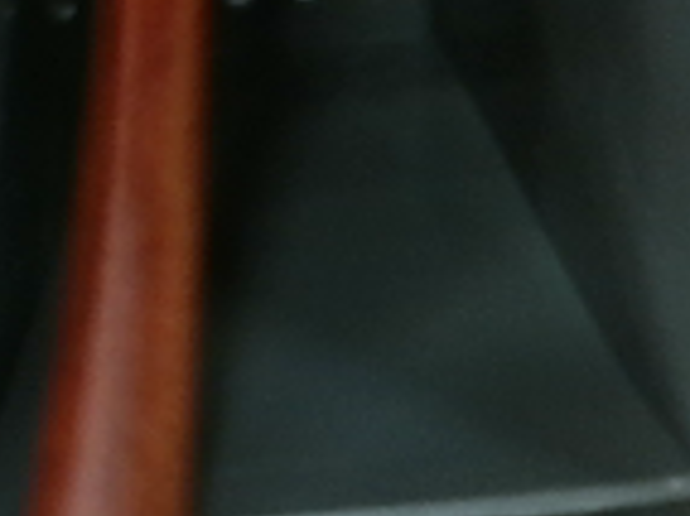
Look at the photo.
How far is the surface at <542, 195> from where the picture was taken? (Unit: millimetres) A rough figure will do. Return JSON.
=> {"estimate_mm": 131}
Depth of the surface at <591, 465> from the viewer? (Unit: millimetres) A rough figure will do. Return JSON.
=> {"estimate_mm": 96}
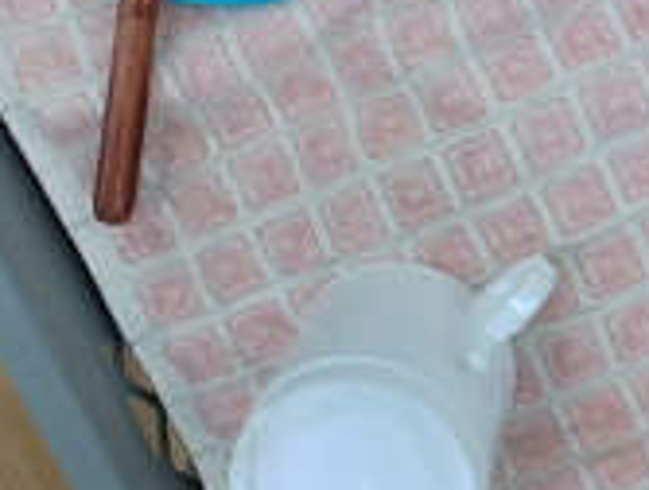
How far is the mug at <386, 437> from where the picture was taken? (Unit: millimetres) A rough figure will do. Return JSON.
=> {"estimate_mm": 302}
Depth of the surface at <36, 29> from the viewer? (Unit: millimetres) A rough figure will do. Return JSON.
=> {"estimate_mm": 368}
